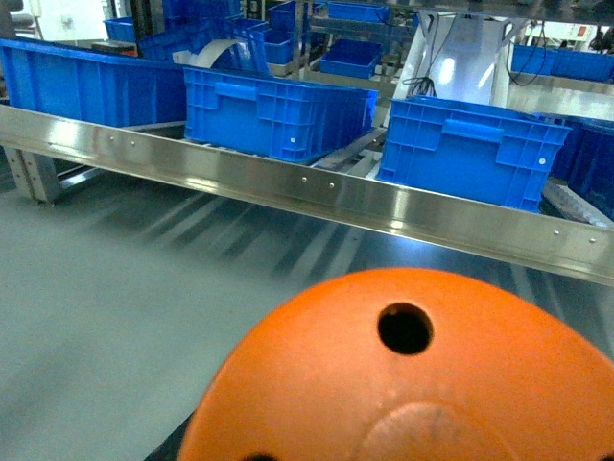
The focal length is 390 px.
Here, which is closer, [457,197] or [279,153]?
[457,197]

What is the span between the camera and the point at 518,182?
0.713 m

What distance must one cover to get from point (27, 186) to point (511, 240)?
1.424 meters

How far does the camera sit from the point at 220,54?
3.902 feet

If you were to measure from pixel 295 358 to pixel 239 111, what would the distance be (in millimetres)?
861

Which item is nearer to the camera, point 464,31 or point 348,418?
point 348,418

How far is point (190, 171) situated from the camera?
0.846 metres

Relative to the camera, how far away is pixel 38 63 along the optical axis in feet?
2.894

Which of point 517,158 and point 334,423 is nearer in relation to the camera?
point 334,423

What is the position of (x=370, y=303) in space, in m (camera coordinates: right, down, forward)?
(0.012, 0.013, 0.079)

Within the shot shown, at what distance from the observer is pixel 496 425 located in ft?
0.200

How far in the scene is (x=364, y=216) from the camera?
2.499 feet

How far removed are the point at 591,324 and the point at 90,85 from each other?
1.386 meters

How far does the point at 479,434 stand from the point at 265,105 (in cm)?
83.9

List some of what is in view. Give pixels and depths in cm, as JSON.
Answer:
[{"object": "orange cap", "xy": [402, 383], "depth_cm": 6.6}]

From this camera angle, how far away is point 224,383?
7.0cm

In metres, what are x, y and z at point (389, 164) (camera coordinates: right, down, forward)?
(0.158, -0.149, 0.771)

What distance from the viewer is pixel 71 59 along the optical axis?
33.41 inches
